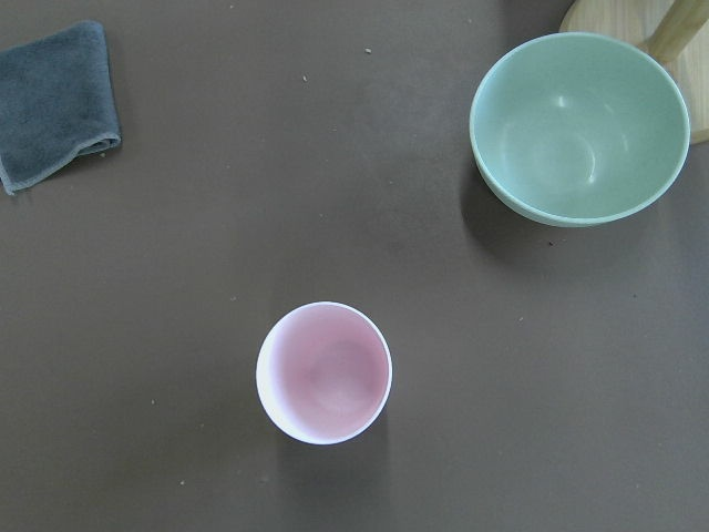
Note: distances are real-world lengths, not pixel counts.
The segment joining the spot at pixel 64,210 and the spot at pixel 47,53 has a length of 14.3 cm.
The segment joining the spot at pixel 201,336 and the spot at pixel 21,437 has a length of 15.3 cm.
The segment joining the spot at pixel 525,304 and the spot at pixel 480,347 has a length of 4.4 cm.
